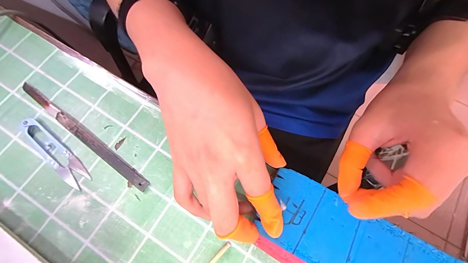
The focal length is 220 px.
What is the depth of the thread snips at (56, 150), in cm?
24.3
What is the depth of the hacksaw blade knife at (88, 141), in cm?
25.0
